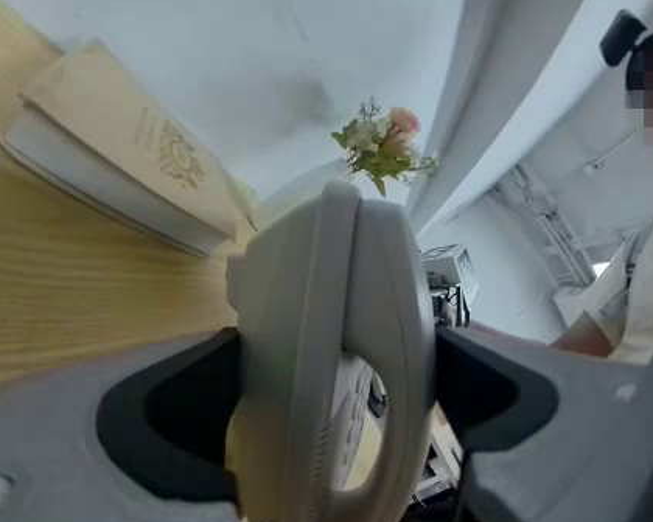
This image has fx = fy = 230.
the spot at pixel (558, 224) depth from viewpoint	79.9 in
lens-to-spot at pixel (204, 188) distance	9.1 in
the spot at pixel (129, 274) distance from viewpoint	6.0 in
